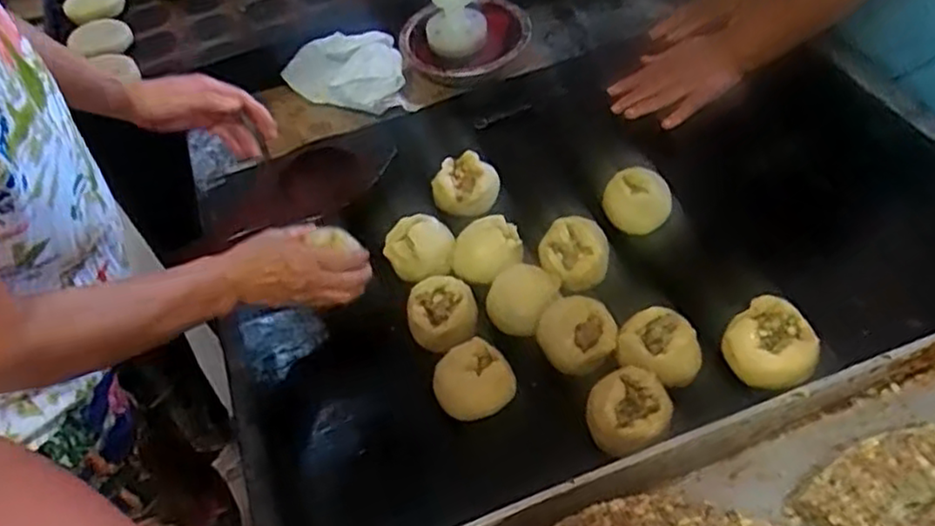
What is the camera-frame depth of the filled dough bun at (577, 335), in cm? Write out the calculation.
Edge pixels: (535, 335), (617, 335)
True size parallel to the image plane ≈ 8.1 cm
Size in pixels = 617 - 535 = 82 px
Focal length ≈ 690 px
Distance from the camera = focal length * true size / size in pixels = 690 * 8.1 / 82 = 68.2 cm
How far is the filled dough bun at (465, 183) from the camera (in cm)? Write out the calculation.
Edge pixels: (430, 183), (500, 183)
True size parallel to the image plane ≈ 8.3 cm
Size in pixels = 500 - 430 = 70 px
Distance from the camera = focal length * true size / size in pixels = 690 * 8.3 / 70 = 81.8 cm
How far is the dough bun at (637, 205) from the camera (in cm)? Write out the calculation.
Edge pixels: (601, 200), (673, 200)
True size parallel to the image plane ≈ 8.1 cm
Size in pixels = 673 - 601 = 72 px
Distance from the camera = focal length * true size / size in pixels = 690 * 8.1 / 72 = 77.6 cm
